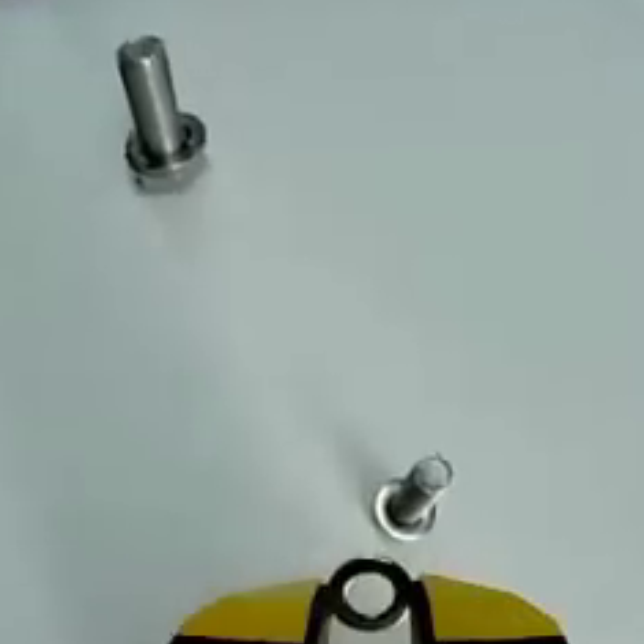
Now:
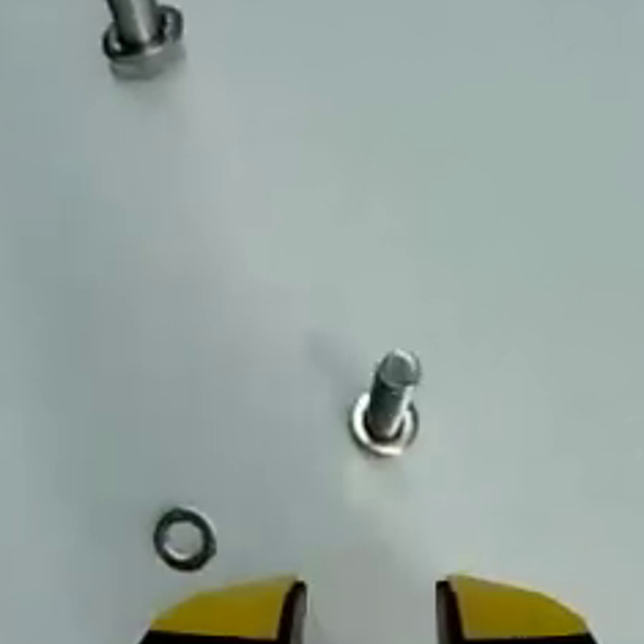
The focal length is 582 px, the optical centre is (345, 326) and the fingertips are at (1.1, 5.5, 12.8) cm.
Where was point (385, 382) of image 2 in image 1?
[418, 486]
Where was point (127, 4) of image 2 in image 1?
[152, 116]
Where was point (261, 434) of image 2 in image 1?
[289, 525]
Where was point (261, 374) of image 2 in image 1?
[289, 472]
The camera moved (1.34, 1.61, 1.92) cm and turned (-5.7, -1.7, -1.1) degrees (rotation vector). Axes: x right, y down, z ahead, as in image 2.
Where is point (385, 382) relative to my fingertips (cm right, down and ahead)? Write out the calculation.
In image 1: (418, 486)
Lens distortion: too large to triangulate
Estimated depth ~ 13.7 cm
Right of the camera = (x - centre x) * depth / focal length = (385 - 345) * 13.7 / 582 = 0.9 cm
Down from the camera = (y - centre y) * depth / focal length = (382 - 326) * 13.7 / 582 = 1.3 cm
From the fingertips = (right, down, depth) - fingertips = (0.9, 1.3, 13.7) - (1.1, 5.5, 12.8) = (-0.2, -4.2, 0.9) cm
Would the fingertips close on that exact spot? no
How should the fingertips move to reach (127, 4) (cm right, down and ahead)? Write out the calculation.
In image 1: (152, 116)
Lens distortion: too large to triangulate
Estimated depth ~ 19.4 cm
Right of the camera ~ -8.7 cm
Down from the camera ~ -12.9 cm
From the fingertips = (right, down, depth) - fingertips = (-8.7, -12.9, 19.4) - (1.1, 5.5, 12.8) = (-9.8, -18.4, 6.6) cm
Would the fingertips close on that exact spot? no
